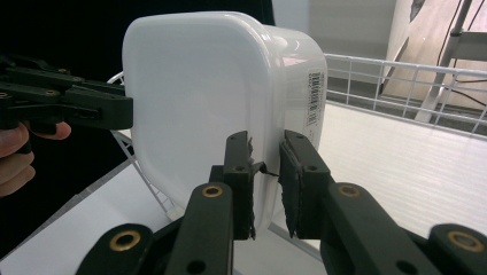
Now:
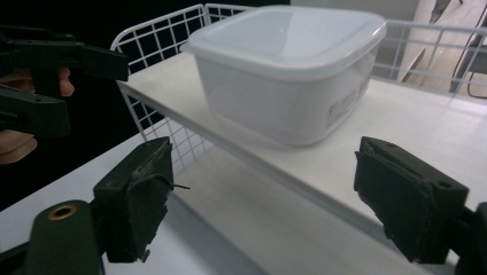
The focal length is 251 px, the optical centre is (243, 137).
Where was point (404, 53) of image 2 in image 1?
[389, 44]
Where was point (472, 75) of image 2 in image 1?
[456, 61]
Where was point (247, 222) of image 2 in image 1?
[251, 249]
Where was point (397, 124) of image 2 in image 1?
[383, 163]
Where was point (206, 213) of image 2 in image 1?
hidden
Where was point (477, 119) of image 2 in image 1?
[456, 153]
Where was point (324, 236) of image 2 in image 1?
hidden
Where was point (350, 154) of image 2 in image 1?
hidden
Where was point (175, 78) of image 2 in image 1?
hidden
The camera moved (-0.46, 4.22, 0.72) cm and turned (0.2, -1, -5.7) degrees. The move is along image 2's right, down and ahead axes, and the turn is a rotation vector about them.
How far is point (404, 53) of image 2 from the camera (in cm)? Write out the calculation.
In image 1: (389, 44)
Lens distortion: small
Corrected for the turn = (389, 44) rotated by (-0.2, 1, 5.7) degrees = (403, 59)
Parallax in y = 59 − 53 = 6 px, too small to triangulate
Depth ≈ 139.0 cm
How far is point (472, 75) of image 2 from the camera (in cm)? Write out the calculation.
In image 1: (456, 61)
Lens distortion: small
Corrected for the turn = (456, 61) rotated by (-0.2, 1, 5.7) degrees = (470, 83)
Parallax in y = 83 − 75 = 8 px, too small to triangulate
Depth ≈ 136.0 cm
